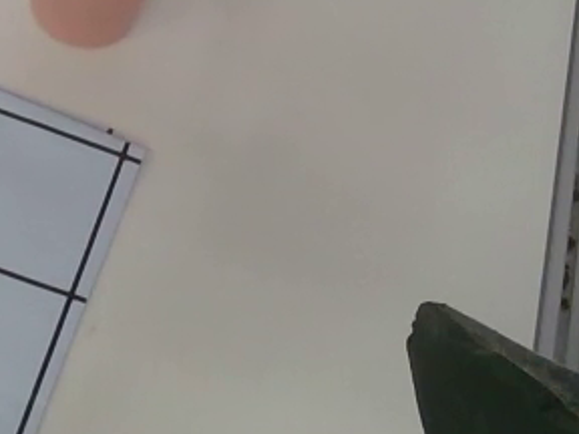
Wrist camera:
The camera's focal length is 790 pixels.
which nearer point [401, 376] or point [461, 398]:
Point [461, 398]
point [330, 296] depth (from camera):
17.2 in
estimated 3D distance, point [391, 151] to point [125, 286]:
7.4 in
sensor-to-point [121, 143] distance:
16.7 in
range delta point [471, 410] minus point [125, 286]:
-10.8 in
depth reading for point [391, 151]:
19.3 in
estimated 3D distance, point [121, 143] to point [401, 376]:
7.8 in
